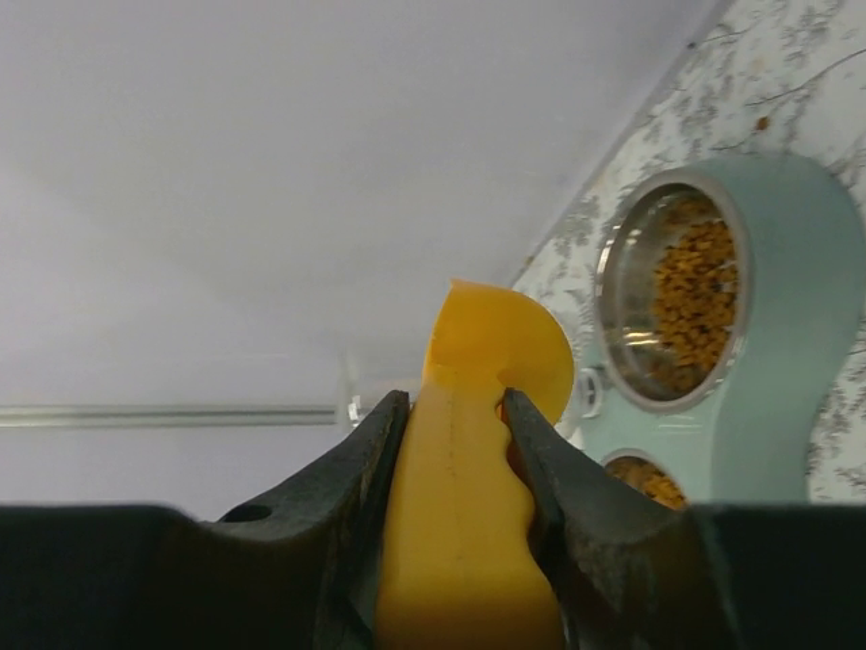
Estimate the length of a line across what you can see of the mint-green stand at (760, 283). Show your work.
Actual span ≈ 17.8 cm
Opposite edges: (682, 489), (808, 160)
Apparent span = √((808 - 682)² + (489 - 160)²) = 352 px
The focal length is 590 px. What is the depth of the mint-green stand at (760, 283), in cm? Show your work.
Depth = focal length · actual span / apparent span = 590 · 17.8 / 352 = 29.8 cm
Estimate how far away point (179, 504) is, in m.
0.903
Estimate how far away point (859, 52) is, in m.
0.273
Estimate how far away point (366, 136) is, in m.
0.459
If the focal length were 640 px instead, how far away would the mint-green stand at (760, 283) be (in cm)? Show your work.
Depth = focal length · actual span / apparent span = 640 · 17.8 / 352 = 32.4 cm
